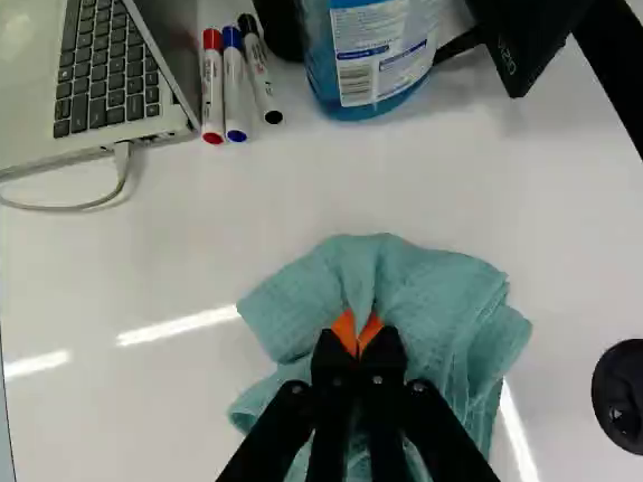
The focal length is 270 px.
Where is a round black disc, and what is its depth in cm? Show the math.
Position in the image: (642, 414)
Edges: (641, 339), (641, 455)
Size in the image = 455 - 339 = 116 px
Real size: about 9.0 cm
Distance from the camera = focal length * real size / size in the image = 270 * 9.0 / 116 = 20.9 cm
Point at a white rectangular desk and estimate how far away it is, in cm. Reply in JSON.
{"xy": [148, 263], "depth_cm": 22.8}
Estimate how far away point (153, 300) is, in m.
0.222
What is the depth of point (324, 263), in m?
0.208
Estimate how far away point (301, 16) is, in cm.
17.8
